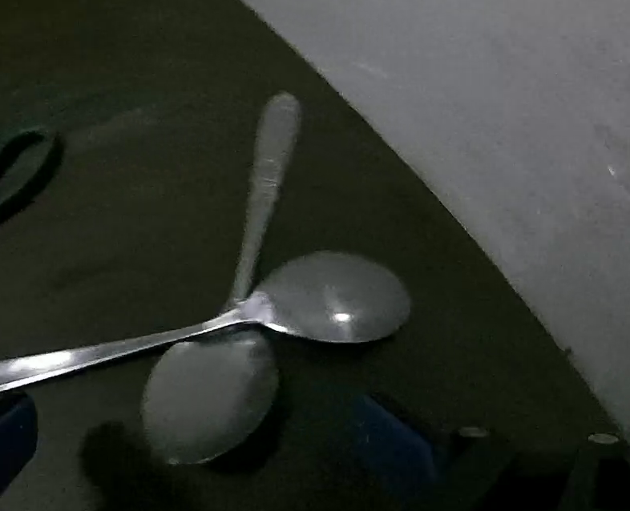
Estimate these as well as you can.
The dark worktop @ (110, 38) is how far from the camera? Answer in a sentence. The photo places the dark worktop @ (110, 38) at a depth of 0.317 m.
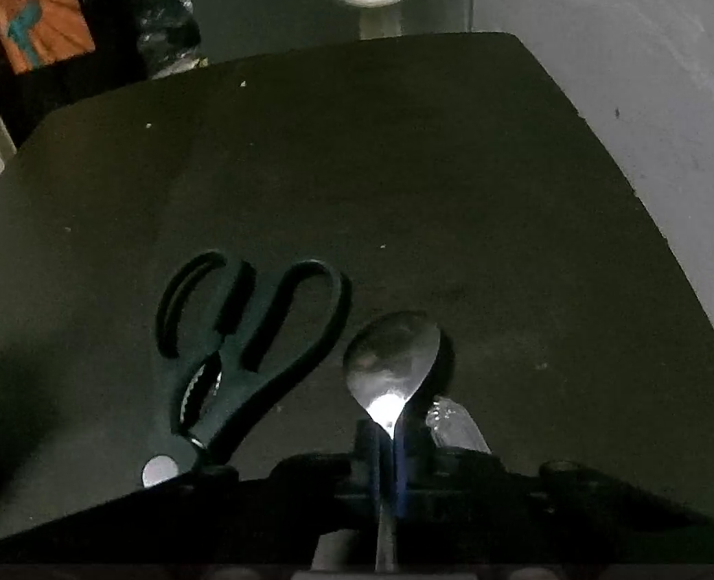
The steel spoon @ (393, 353) is how far from the camera? Answer in a sentence. The photo places the steel spoon @ (393, 353) at a depth of 0.189 m.
